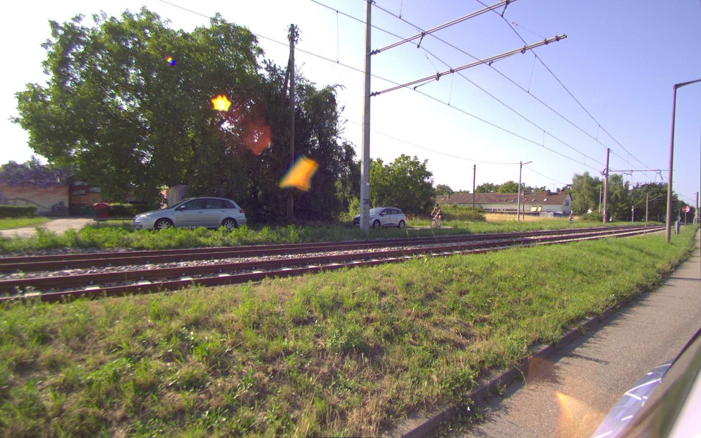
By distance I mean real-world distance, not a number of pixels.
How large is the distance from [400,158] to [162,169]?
3064cm

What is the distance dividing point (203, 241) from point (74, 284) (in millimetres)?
5384

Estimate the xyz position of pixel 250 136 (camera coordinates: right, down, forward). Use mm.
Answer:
(-5547, -4358, 21043)

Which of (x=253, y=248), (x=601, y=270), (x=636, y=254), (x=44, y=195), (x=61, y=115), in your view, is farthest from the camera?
(x=44, y=195)

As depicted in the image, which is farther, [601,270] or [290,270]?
[601,270]

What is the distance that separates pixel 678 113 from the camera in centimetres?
1979

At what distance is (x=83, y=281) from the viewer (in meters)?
5.29

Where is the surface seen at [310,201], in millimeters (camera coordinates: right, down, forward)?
(-2219, -790, 22544)

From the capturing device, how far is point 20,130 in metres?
20.0

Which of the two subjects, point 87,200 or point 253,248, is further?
point 87,200

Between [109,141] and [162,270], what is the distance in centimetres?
1745

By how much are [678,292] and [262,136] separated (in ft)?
61.3

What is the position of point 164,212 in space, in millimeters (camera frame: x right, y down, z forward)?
(-7467, -73, 14910)

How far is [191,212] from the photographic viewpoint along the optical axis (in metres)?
15.4

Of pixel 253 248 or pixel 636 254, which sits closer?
pixel 253 248

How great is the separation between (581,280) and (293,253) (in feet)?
21.2

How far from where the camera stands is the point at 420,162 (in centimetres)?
4995

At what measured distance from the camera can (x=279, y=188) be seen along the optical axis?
21.0 m

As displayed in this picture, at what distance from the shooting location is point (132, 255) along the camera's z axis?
843 centimetres

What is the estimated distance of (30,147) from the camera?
21346mm

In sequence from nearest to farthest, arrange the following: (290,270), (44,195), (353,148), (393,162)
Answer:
1. (290,270)
2. (353,148)
3. (44,195)
4. (393,162)

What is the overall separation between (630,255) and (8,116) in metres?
28.4

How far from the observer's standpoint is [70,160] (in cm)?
2391
